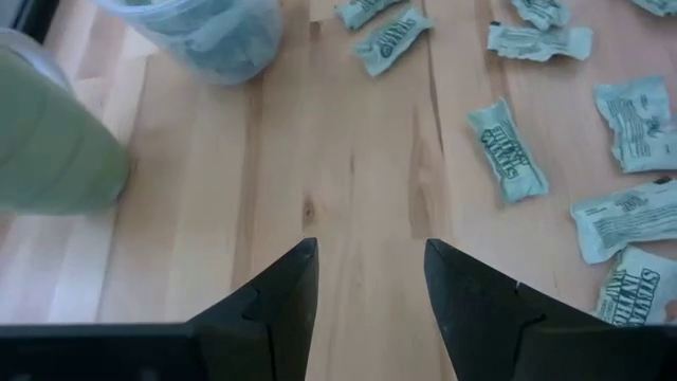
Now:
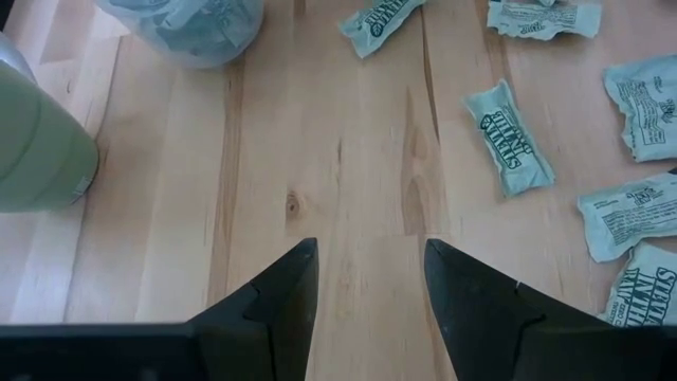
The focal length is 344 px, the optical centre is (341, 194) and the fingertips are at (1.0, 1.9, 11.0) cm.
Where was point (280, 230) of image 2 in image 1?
[298, 233]
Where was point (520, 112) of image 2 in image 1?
[518, 127]
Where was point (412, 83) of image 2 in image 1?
[418, 99]
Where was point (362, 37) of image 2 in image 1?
[373, 58]
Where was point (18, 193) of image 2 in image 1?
[60, 198]
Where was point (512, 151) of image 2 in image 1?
[510, 163]
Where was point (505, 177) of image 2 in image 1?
[504, 186]
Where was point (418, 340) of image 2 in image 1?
[424, 338]
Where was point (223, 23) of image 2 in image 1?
[246, 45]
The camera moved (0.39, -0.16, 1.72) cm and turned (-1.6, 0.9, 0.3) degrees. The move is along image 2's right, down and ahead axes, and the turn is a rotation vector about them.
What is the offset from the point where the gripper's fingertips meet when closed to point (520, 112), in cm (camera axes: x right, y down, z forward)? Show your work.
In image 1: (518, 127)
Lens distortion: small
Without the rotation = (518, 127) rotated by (1.6, -0.9, -0.3) degrees = (512, 117)
Disparity in x = 512 - 520 = -8 px, too small to triangulate
Depth by eye ≈ 18.3 cm
Right of the camera = (x - centre x) · depth / focal length = (520 - 341) · 18.3 / 344 = 9.5 cm
Down from the camera = (y - centre y) · depth / focal length = (112 - 194) · 18.3 / 344 = -4.4 cm
From the fingertips = (right, down, depth) - fingertips = (9.5, -4.4, 18.3) - (1.0, 1.9, 11.0) = (8.5, -6.3, 7.3) cm
Between the fingers? no
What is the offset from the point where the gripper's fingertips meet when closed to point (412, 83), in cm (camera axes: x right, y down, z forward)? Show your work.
In image 1: (418, 99)
Lens distortion: small
Without the rotation = (418, 99) rotated by (1.6, -0.9, -0.3) degrees = (412, 89)
Disparity in y = 89 - 83 = 6 px, too small to triangulate
Depth by eye ≈ 20.2 cm
Right of the camera = (x - centre x) · depth / focal length = (412 - 341) · 20.2 / 344 = 4.2 cm
Down from the camera = (y - centre y) · depth / focal length = (83 - 194) · 20.2 / 344 = -6.5 cm
From the fingertips = (right, down, depth) - fingertips = (4.2, -6.5, 20.2) - (1.0, 1.9, 11.0) = (3.2, -8.4, 9.2) cm
Between the fingers? no
